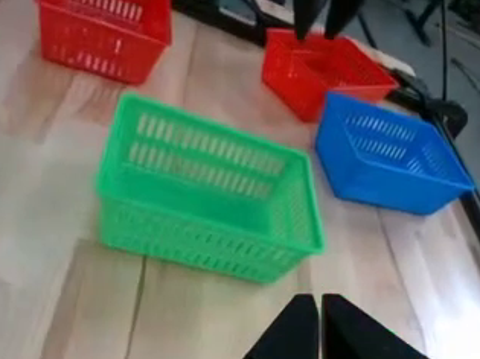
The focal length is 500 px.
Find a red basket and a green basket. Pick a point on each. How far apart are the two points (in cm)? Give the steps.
Red basket: at (104, 3), depth ≈ 52.4 cm
Green basket: at (204, 187), depth ≈ 41.3 cm
Gap in the image plane ≈ 24.2 cm
Depth gap = 52.4 - 41.3 = 11.1 cm
Total distance = sqrt(gap in the image plane^2 + depth gap^2) = sqrt(24.2^2 + 11.1^2) = 26.6 cm
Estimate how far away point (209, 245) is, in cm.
32.5
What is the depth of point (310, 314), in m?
0.09
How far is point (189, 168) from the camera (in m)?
0.40
